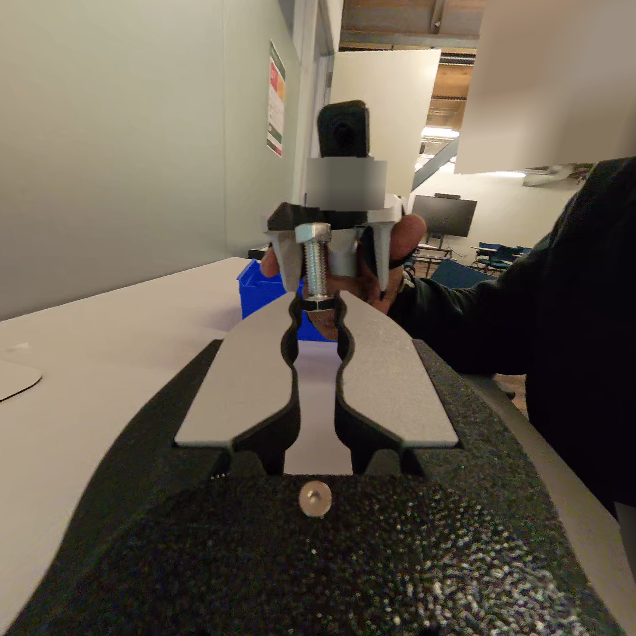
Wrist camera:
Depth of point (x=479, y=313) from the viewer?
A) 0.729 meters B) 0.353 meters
B
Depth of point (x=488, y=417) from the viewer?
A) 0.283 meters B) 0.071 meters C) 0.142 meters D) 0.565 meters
B
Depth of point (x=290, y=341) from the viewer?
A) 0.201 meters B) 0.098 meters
B
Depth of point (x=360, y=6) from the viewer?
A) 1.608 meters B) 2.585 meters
B
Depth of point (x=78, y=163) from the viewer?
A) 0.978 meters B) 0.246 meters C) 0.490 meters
C
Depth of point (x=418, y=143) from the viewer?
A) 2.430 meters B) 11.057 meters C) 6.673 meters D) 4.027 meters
A
